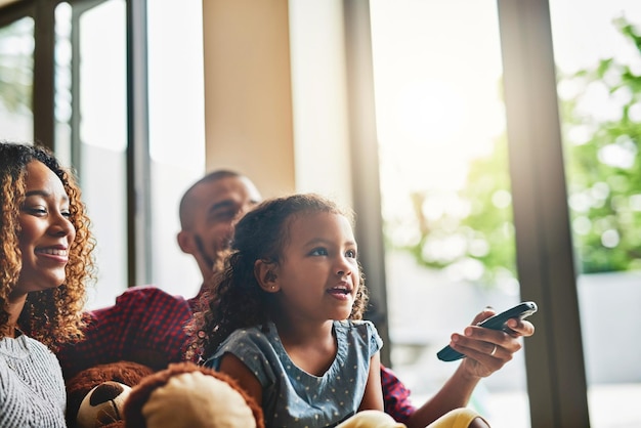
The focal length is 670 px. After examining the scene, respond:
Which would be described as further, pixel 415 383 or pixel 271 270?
pixel 415 383

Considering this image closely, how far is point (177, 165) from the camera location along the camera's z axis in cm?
127

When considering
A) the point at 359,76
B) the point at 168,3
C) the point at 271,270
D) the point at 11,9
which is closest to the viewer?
the point at 271,270

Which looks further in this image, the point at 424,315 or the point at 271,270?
the point at 424,315

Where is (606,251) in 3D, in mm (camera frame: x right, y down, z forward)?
(450, 59, 1055)

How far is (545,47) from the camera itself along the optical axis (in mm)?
1043

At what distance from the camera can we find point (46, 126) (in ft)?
3.95

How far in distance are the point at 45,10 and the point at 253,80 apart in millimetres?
465

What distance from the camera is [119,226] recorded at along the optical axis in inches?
48.9

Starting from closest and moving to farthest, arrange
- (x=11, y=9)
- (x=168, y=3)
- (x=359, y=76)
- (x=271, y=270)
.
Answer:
(x=271, y=270) < (x=359, y=76) < (x=168, y=3) < (x=11, y=9)

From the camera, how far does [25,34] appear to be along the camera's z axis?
1.34 metres

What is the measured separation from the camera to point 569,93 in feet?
3.50

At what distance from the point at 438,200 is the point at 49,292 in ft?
2.27

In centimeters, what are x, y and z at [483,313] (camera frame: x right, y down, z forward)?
(18, 11, 74)

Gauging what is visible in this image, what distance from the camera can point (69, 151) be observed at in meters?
1.21

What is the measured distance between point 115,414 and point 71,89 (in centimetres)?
71

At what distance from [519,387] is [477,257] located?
295 mm

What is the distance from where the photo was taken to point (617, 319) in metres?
1.05

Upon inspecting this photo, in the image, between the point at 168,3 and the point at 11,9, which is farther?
the point at 11,9

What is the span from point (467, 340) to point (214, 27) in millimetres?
687

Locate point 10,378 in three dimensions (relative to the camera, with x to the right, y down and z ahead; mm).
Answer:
(-297, 158, 643)

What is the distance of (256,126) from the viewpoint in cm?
113

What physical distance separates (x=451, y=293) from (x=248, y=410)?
118 cm
